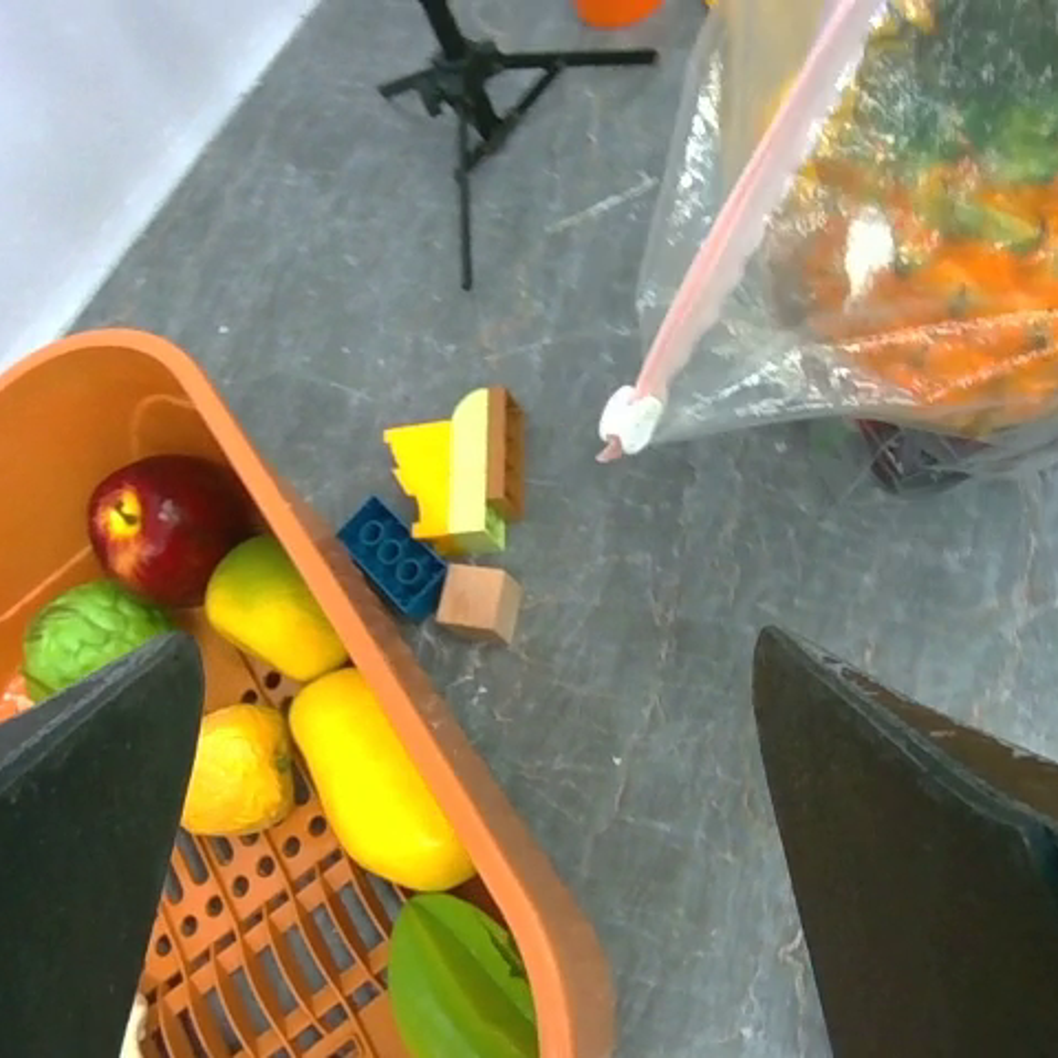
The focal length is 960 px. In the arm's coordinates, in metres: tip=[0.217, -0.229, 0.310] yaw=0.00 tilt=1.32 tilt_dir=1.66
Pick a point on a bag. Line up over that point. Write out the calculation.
Bag: at (942, 258)
Spot straight below the gripper: (719, 841)
Offset right in the picture ≈ 0.095 m
Offset up in the picture ≈ 0.114 m
Picture right, in the arm's axes = (cos(yaw), sin(yaw)) = (cos(0.00), sin(0.00)) = (1.000, 0.000)
Picture up, in the arm's axes = (-sin(yaw), cos(yaw)) = (0.000, 1.000)
Move = offset right × picture right + offset up × picture up = 0.095 × (1.000, 0.000) + 0.114 × (0.000, 1.000) = (0.095, 0.114) m
Goal = tip + move = (0.217, -0.229) + (0.095, 0.114) = (0.312, -0.115) m
Length of the move = √(0.095² + 0.114²) = 0.148 m
Lined up before moving (within 0.02 m)? 0.148 ≥ 0.02, so no
